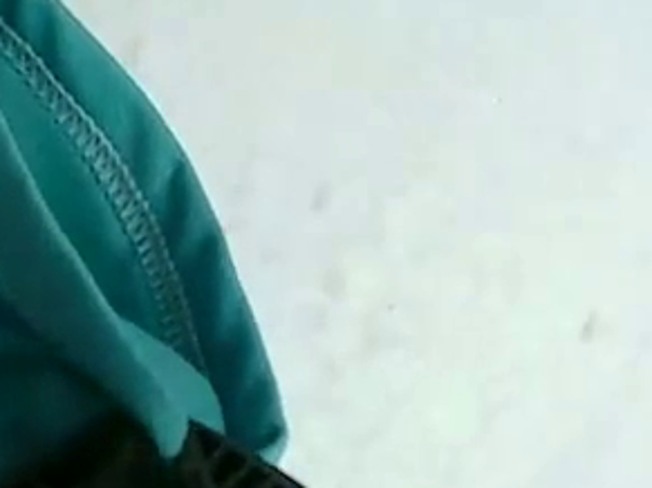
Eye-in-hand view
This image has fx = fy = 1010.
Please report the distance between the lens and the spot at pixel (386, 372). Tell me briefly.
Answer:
Somewhere near 31 cm.
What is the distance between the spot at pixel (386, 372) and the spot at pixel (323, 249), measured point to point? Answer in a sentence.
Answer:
It comes to 4 cm.
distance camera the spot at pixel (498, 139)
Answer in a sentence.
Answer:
That's 32 cm.
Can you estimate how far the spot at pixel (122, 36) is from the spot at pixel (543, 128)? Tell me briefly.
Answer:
Around 13 cm, point to point.
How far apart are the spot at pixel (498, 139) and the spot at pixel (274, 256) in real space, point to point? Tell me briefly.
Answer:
~8 cm
